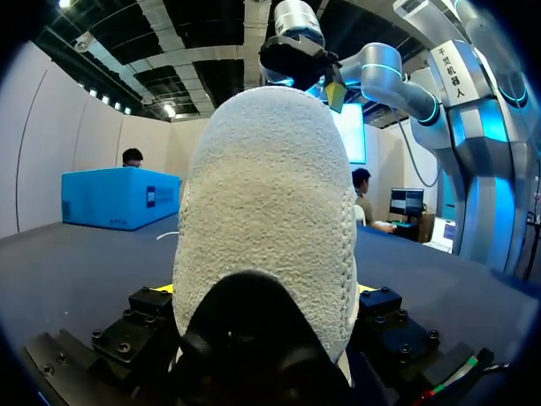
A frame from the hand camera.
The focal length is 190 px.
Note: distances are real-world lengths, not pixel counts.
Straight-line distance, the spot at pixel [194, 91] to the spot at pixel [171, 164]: 348 cm.
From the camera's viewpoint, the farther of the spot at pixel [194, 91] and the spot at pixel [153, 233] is the spot at pixel [194, 91].
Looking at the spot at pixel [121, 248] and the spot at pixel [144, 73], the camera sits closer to the spot at pixel [121, 248].
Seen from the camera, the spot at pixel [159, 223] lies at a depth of 44 cm.
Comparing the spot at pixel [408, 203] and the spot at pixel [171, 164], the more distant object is the spot at pixel [171, 164].
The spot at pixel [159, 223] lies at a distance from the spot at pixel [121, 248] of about 23 cm.
